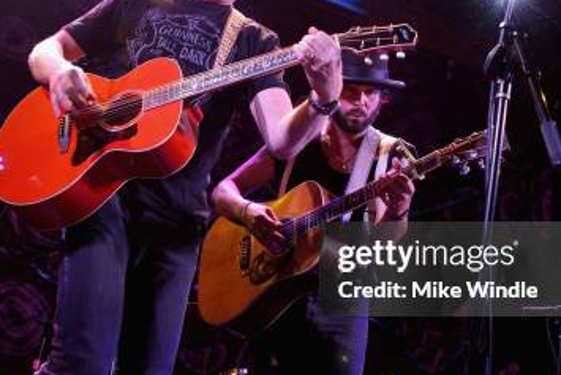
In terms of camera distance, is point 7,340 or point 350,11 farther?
point 350,11

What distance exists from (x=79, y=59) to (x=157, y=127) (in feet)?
3.10

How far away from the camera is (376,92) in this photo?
3.87 m

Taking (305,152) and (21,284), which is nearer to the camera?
(305,152)

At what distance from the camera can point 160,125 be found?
7.95 feet

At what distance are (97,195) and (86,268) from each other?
0.93 feet

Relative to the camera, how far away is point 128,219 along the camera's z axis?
7.91 ft

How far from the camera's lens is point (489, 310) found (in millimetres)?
2430

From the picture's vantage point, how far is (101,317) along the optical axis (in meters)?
2.17

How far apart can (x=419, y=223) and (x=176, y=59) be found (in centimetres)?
569

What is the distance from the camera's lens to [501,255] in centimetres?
814

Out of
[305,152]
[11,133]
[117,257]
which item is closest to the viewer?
[117,257]

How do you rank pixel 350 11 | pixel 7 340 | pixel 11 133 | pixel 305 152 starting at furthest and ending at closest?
pixel 350 11, pixel 7 340, pixel 305 152, pixel 11 133

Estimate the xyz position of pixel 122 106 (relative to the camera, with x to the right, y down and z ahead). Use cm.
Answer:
(-62, -31, 256)

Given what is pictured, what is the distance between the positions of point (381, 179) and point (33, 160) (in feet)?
6.23

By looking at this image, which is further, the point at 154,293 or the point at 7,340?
the point at 7,340

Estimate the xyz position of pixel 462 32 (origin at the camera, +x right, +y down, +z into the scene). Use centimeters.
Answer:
(228, -196, 854)

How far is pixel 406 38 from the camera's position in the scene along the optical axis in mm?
2740

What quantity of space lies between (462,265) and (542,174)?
7.23 feet

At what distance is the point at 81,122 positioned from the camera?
8.22ft

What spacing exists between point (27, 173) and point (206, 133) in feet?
2.35

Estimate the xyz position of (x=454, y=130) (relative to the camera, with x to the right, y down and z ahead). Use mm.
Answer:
(2173, -720, 8557)

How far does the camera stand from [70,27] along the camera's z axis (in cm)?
281
